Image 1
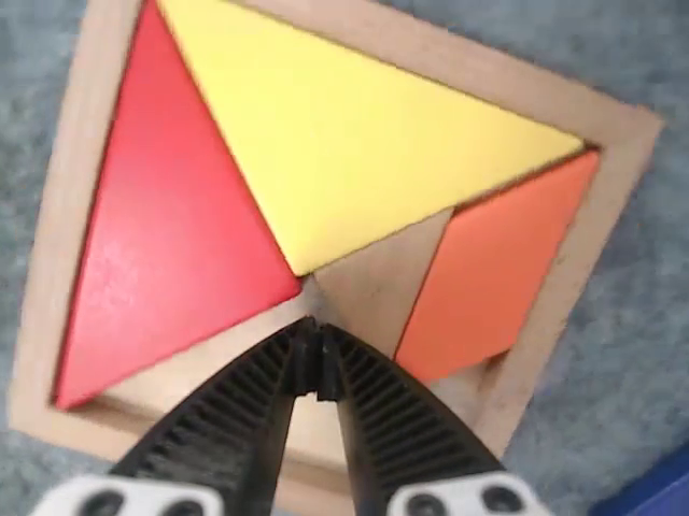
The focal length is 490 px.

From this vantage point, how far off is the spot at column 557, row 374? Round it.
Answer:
0.13 m
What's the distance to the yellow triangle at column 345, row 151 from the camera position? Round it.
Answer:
0.11 m
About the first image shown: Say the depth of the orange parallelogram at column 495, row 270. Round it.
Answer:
0.11 m
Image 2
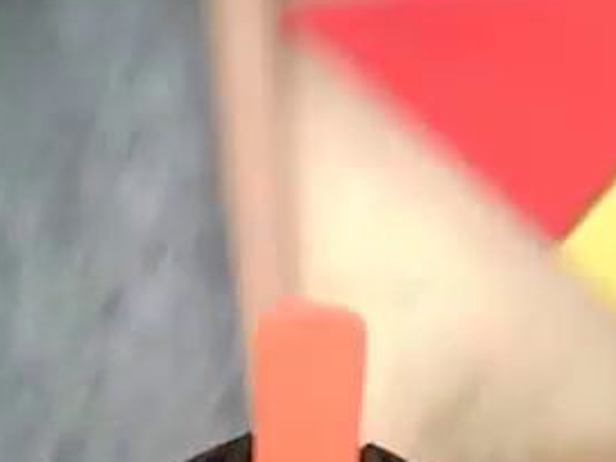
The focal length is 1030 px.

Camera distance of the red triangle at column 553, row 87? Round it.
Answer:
0.19 m
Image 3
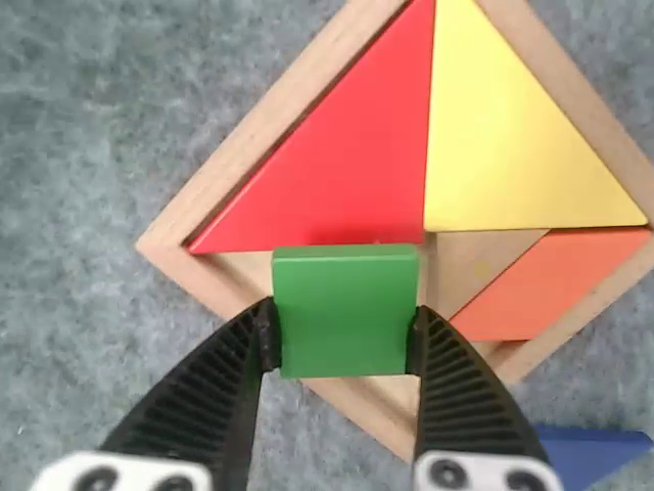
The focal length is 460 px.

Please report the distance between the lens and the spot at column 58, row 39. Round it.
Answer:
0.13 m
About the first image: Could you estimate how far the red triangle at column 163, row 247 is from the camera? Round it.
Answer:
0.11 m
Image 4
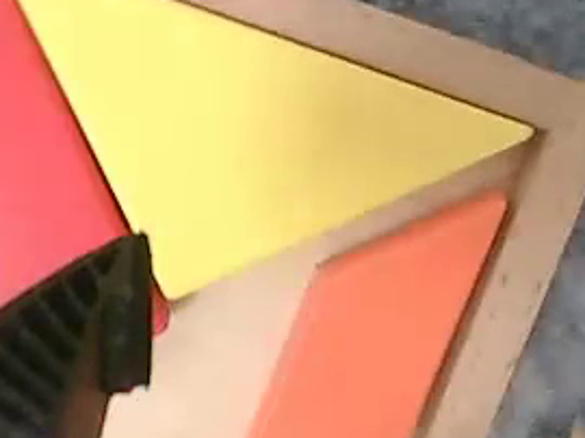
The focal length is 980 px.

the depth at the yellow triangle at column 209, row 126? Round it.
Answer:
0.17 m
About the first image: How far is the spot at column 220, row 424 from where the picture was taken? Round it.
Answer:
0.09 m
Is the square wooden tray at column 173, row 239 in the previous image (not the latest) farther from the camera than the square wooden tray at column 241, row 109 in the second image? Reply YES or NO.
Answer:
NO
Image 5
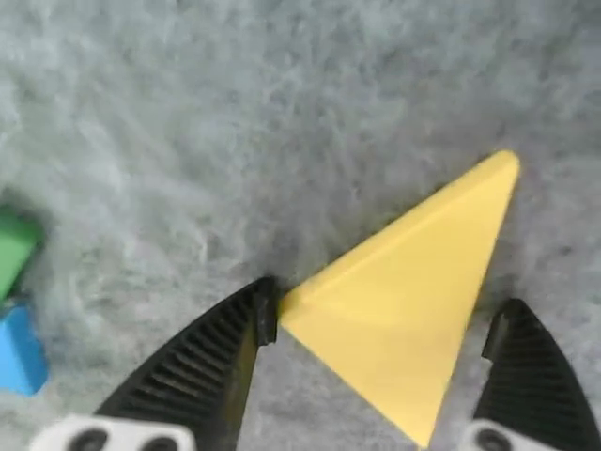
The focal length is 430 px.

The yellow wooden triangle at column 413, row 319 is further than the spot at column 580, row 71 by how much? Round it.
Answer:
0.03 m
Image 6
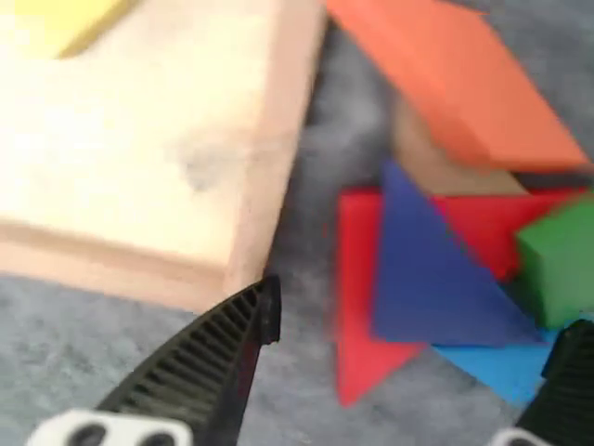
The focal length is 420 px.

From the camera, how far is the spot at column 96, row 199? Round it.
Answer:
0.11 m
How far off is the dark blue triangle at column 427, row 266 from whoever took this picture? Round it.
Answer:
0.10 m
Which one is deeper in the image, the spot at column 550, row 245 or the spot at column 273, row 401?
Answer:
The spot at column 273, row 401
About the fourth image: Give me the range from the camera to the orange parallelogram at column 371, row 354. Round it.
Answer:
0.18 m
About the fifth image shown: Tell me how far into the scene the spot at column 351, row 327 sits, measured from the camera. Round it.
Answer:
0.12 m
